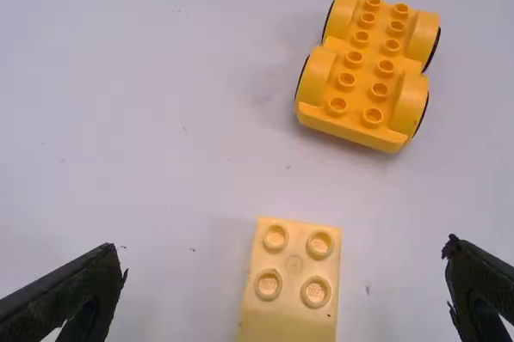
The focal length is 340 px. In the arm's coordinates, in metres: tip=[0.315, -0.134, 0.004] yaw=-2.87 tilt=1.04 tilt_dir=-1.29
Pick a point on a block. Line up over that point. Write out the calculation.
Block: pixel (291, 295)
Spot straight below the gripper: (285, 276)
Error right in the picture ≈ 0.002 m
Error up in the picture ≈ -0.006 m
Picture right, in the arm's axes = (cos(yaw), sin(yaw)) = (cos(-2.87), sin(-2.87)) = (-0.963, -0.268)
Picture up, in the arm's axes = (-sin(yaw), cos(yaw)) = (0.268, -0.963)
Move = error right × picture right + error up × picture up = 0.002 × (-0.963, -0.268) + (-0.006) × (0.268, -0.963) = (-0.004, 0.005) m
Goal = tip + move = (0.315, -0.134) + (-0.004, 0.005) = (0.311, -0.129) m
Length of the move = √((-0.004)² + 0.005²) = 0.006 m
Lined up before the move (within 0.02 m)? 0.006 < 0.02, so yes
